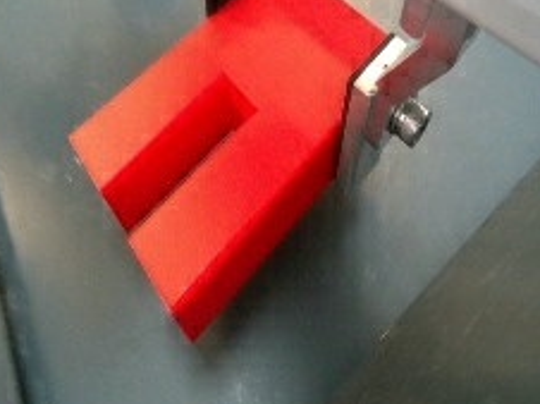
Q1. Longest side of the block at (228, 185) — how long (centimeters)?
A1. 10.6

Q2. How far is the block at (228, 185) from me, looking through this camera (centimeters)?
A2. 11.8

